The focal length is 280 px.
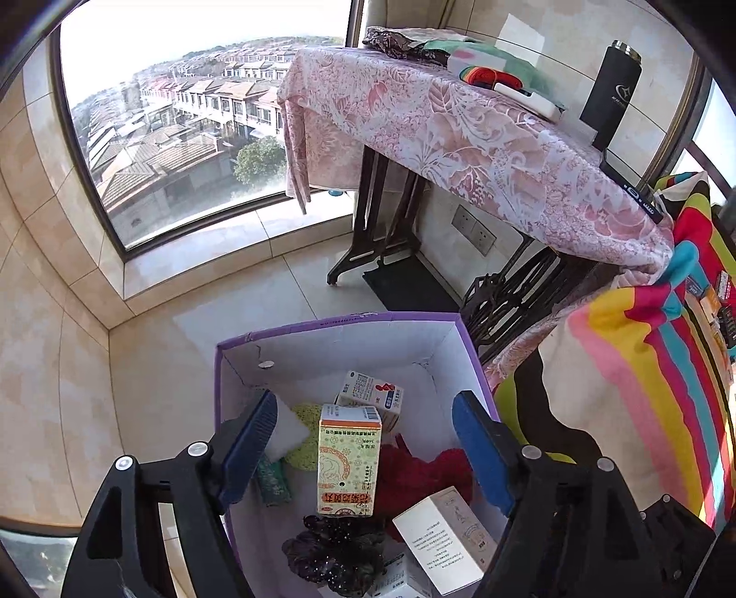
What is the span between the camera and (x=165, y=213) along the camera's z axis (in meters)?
0.85

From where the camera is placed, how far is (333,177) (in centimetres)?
80.0

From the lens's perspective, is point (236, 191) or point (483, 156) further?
point (236, 191)

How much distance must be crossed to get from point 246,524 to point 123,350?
3.042 ft

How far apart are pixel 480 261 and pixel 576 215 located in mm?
693

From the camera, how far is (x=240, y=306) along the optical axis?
0.89 meters

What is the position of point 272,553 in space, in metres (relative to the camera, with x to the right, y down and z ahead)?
(-0.097, 0.250, 0.211)

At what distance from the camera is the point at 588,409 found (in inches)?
6.73

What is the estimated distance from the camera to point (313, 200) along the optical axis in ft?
3.51

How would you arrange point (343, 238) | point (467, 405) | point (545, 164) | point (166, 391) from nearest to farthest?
point (467, 405), point (545, 164), point (166, 391), point (343, 238)

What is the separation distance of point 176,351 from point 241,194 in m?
0.66

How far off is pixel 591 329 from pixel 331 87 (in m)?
0.56

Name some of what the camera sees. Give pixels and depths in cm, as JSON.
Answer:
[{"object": "small green packet", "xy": [274, 483], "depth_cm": 24.5}, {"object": "smaller white carton", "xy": [373, 393], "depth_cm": 29.8}, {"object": "purple cardboard box", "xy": [338, 322], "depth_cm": 26.2}, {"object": "dark shiny scrunchie", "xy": [334, 554], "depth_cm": 19.0}, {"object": "tall cream medicine carton", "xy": [348, 460], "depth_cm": 22.9}, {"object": "white foam block", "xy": [290, 428], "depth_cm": 27.1}]

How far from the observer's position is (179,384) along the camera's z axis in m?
0.71

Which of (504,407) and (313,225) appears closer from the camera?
(504,407)

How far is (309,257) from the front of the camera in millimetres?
1032

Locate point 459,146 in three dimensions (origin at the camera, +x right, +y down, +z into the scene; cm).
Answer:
(11.0, -19.7, 27.0)

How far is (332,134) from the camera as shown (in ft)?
2.21
